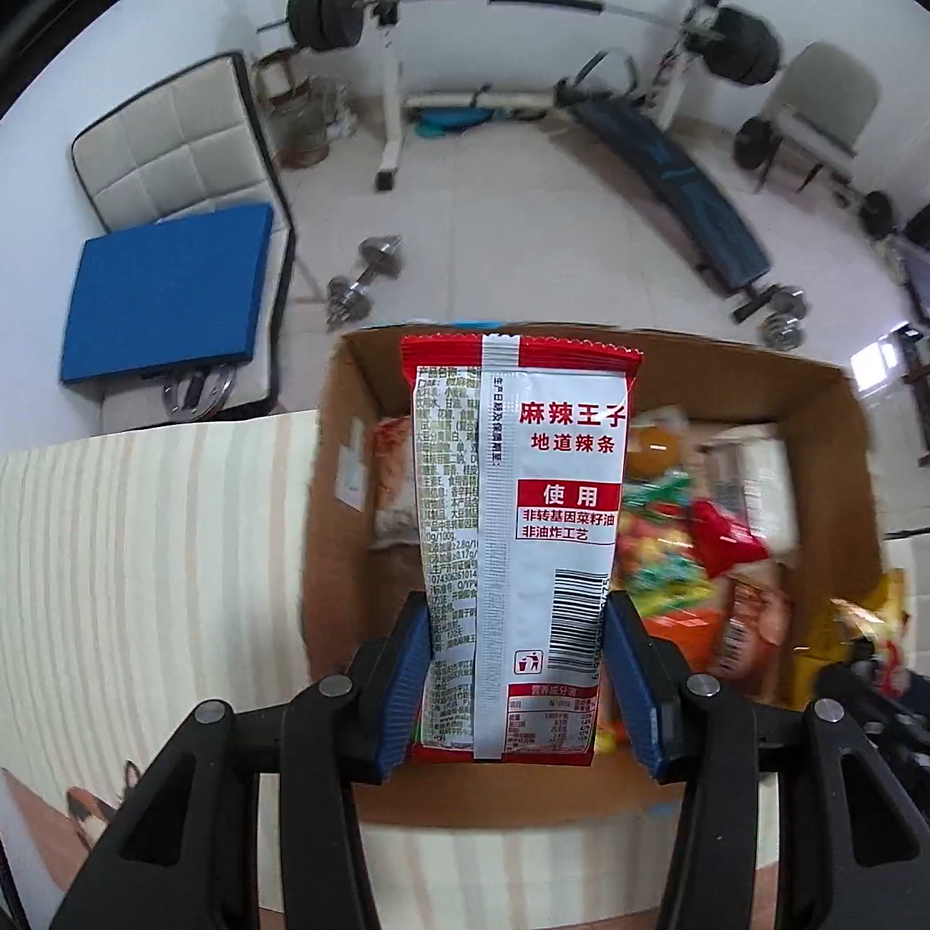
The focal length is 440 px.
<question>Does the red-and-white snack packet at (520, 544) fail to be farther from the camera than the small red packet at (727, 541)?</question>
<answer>yes</answer>
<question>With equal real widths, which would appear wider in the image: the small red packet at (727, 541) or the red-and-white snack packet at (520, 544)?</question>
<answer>the red-and-white snack packet</answer>
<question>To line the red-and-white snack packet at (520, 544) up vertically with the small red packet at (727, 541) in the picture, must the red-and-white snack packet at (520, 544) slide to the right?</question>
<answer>yes</answer>
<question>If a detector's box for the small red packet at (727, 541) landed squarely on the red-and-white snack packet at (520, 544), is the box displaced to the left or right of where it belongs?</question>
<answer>left</answer>
